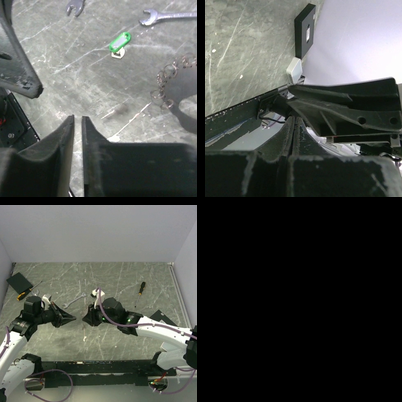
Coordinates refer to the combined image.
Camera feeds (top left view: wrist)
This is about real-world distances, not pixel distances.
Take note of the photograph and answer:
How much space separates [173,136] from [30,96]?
0.240 m

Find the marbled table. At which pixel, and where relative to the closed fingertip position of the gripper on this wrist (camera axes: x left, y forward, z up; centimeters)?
[72,53], offset (4.2, 25.0, 11.9)

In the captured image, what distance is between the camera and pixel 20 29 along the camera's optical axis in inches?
18.87

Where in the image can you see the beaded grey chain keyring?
(164, 78)

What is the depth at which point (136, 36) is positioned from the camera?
35.2 cm

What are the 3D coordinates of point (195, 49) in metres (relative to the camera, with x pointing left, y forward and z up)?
(-0.163, 0.310, 0.082)

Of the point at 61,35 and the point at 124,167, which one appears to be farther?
the point at 61,35

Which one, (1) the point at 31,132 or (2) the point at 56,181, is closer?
(2) the point at 56,181

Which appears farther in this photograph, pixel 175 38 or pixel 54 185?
pixel 175 38

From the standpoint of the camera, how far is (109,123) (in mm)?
333

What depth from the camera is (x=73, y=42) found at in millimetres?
404

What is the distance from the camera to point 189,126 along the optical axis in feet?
0.945

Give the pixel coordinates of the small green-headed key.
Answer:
[119,42]

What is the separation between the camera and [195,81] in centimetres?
30.0

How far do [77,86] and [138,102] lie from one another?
130mm

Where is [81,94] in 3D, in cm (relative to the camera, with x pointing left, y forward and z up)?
(3.7, 36.8, 0.9)

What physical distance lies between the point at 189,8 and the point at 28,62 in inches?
12.47

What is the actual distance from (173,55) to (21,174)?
330 mm

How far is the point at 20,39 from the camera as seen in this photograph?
47.1 centimetres

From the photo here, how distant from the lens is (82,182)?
1.071 feet
